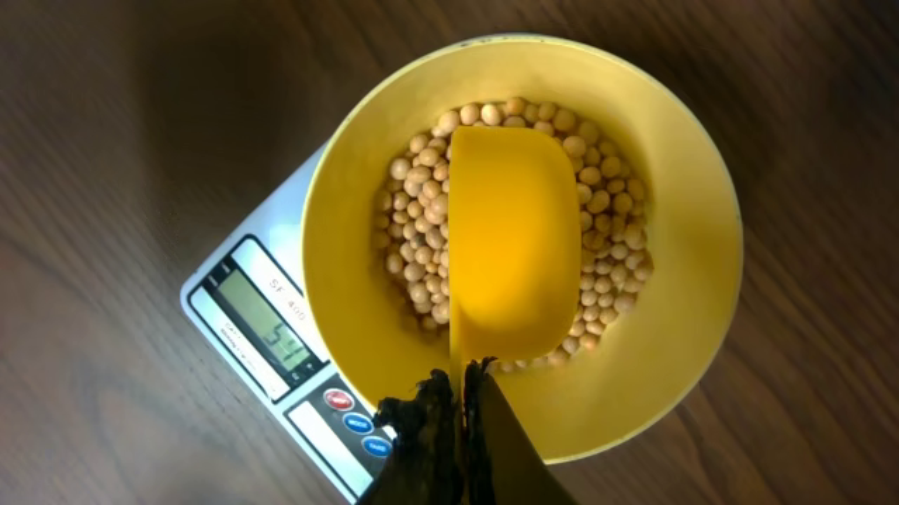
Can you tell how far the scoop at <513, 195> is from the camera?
105 millimeters
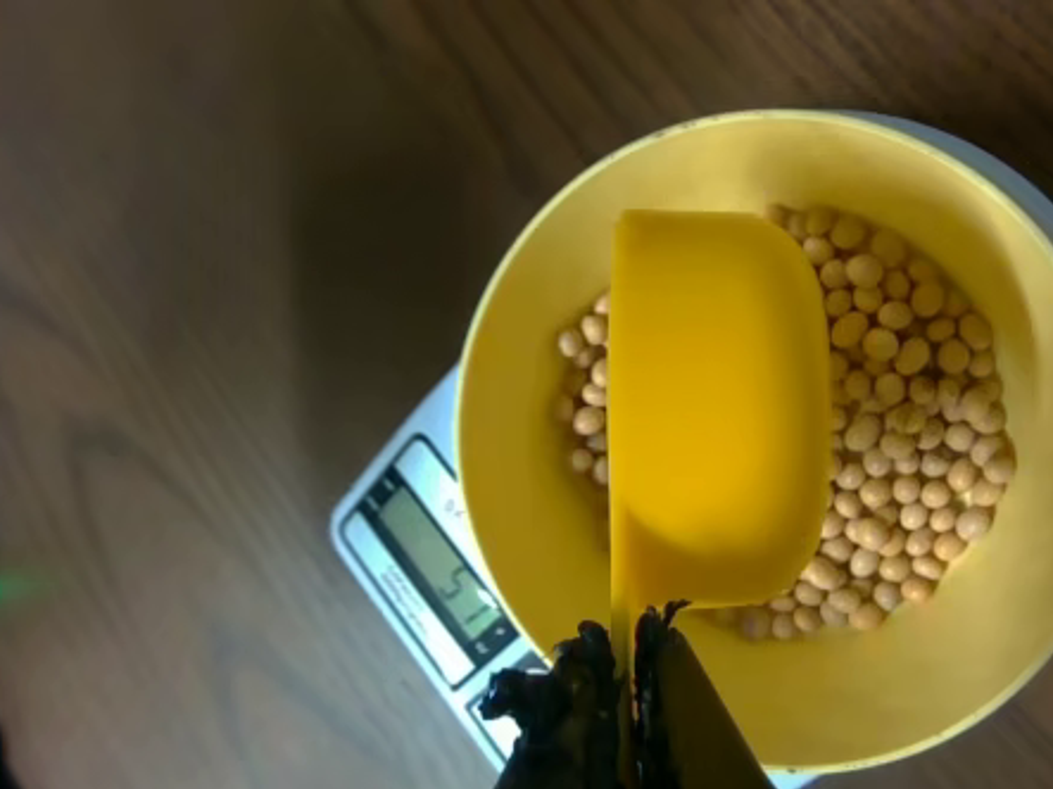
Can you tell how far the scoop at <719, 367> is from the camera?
105 millimeters
